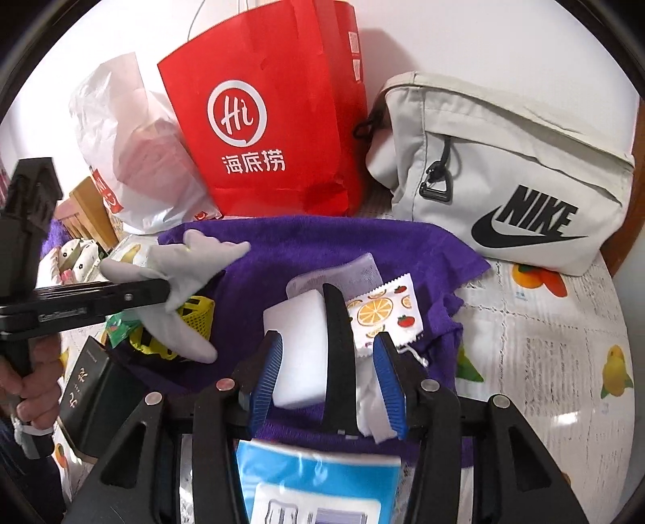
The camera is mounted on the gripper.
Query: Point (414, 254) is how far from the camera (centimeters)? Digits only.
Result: 23.0
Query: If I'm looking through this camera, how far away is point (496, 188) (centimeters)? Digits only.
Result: 17.8
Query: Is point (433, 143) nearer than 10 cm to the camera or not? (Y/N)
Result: N
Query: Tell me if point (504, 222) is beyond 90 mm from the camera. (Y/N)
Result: Y
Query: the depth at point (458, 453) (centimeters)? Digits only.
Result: 4.6
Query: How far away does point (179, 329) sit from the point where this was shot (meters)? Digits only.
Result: 0.168
